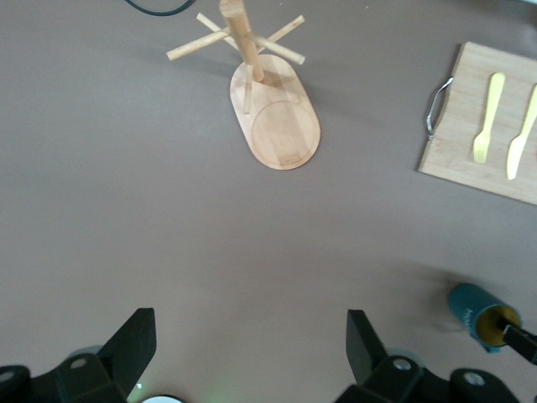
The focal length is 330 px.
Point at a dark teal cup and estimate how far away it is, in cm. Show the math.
Pixel: (472, 306)
Edge pixels: (467, 329), (497, 298)
Size in pixels = √((497 − 467)² + (329 − 298)²) = 43 px
Real size ≈ 7.6 cm
Depth = focal length × real size / size in pixels = 330 × 7.6 / 43 = 58.3 cm
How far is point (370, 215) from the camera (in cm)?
63.4
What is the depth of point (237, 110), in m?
0.610
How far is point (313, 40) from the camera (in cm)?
59.5
